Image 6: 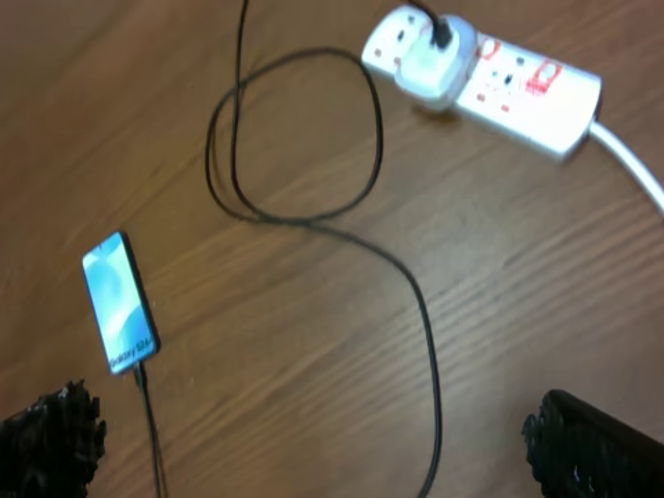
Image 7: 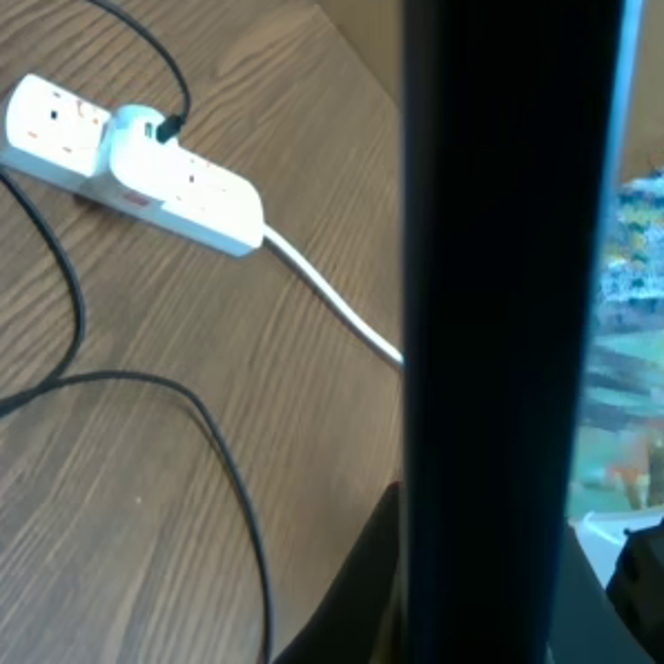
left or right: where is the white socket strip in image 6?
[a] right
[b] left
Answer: [a]
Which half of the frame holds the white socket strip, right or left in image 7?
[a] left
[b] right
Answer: [a]
